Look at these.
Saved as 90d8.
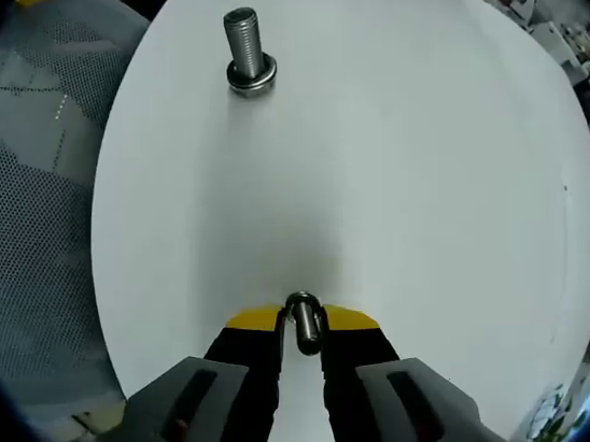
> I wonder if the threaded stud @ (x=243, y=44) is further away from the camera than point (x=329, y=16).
No
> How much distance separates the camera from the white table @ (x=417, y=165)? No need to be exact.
6 in
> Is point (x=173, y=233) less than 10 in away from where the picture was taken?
Yes
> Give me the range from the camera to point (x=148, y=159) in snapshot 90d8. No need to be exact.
6 in
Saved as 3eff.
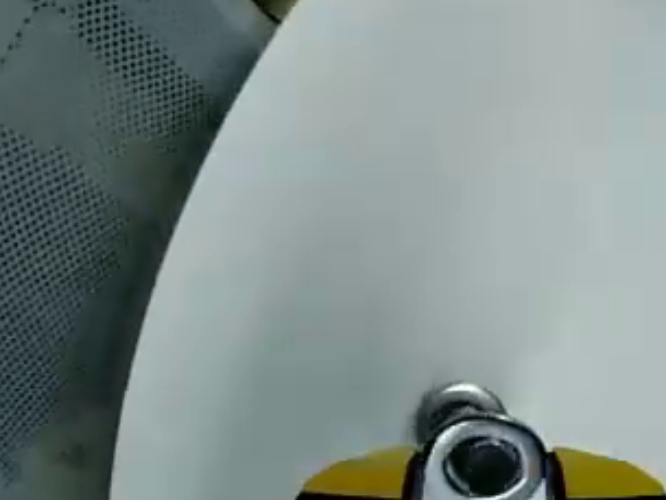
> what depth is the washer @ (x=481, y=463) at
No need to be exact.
5 in
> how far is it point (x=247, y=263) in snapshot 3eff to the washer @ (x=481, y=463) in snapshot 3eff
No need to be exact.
5 in
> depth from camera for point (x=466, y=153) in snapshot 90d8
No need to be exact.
6 in
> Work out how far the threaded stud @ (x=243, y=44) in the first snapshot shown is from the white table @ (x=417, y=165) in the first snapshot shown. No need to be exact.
6 in
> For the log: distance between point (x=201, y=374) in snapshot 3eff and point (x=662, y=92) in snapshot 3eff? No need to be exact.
11 in
